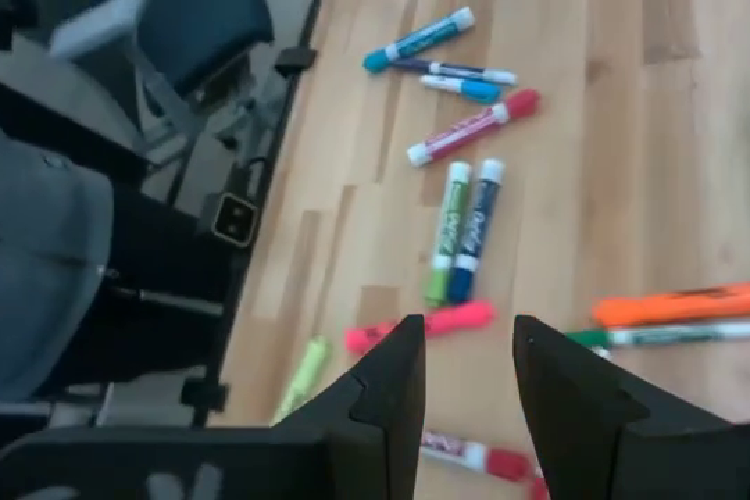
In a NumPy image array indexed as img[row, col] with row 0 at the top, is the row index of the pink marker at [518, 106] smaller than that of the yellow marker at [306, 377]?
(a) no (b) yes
b
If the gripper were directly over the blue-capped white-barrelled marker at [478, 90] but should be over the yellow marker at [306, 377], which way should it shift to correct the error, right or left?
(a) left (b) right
a
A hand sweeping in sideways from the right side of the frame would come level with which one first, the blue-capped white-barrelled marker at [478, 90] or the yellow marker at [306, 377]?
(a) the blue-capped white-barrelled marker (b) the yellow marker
a
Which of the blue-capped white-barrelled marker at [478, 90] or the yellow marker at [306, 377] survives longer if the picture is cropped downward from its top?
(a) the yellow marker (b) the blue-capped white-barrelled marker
a
